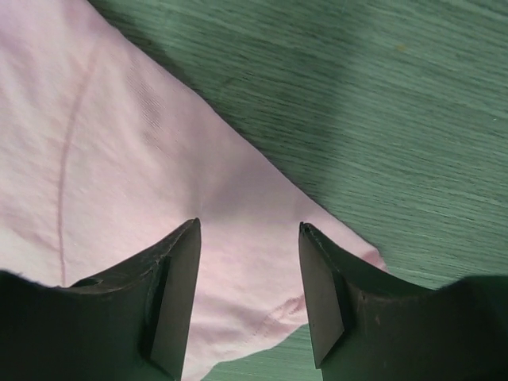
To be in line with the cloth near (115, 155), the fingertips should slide 0.059 meters left.
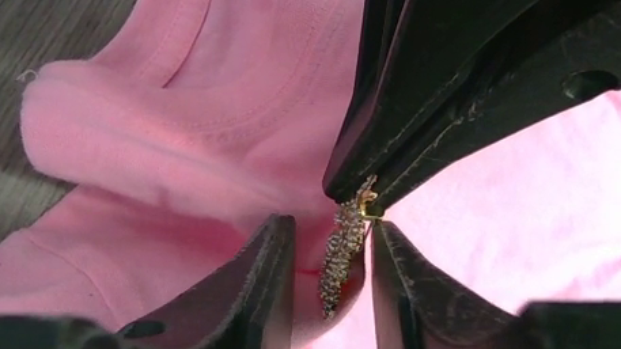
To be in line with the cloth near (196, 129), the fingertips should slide 0.043 meters left.
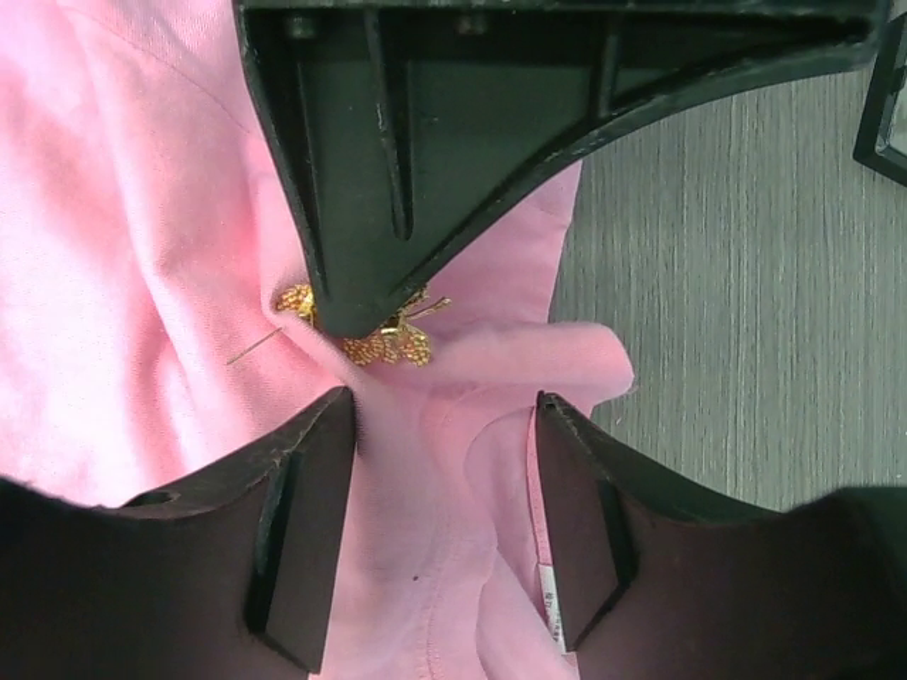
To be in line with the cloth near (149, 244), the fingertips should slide 0.081 meters left.
